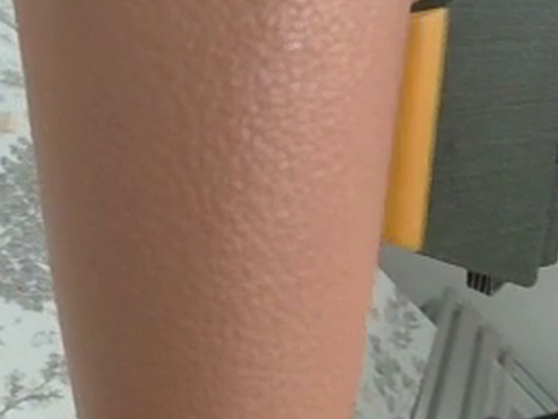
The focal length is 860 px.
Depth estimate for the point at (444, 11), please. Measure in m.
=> The z-distance from the camera to the point at (444, 11) is 0.120 m.
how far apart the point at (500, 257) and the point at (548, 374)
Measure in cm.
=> The point at (548, 374) lies at a distance from the point at (500, 257) of about 75.0 cm.
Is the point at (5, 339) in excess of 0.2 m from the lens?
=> Yes
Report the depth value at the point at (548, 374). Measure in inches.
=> The camera sees the point at (548, 374) at a depth of 33.2 in.
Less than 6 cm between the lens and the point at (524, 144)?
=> No
